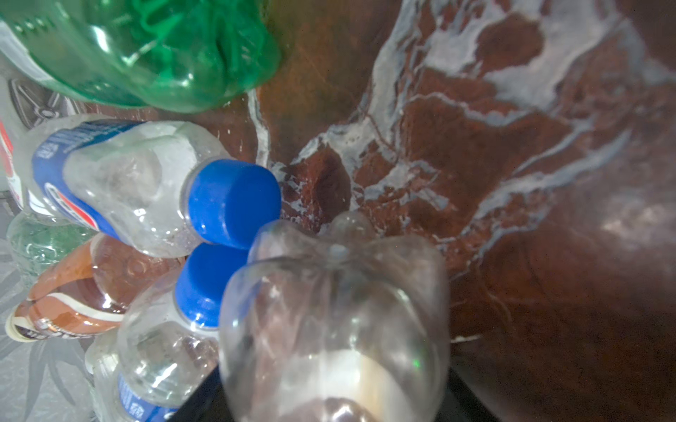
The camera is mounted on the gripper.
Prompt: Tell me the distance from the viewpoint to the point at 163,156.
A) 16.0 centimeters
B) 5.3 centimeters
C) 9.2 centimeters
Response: C

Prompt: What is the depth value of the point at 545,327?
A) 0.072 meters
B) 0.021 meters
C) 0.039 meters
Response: A

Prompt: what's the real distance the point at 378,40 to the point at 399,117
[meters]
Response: 0.023 meters

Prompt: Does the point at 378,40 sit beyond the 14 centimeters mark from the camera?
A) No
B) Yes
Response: A

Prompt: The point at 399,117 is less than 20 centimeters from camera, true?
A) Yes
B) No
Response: A

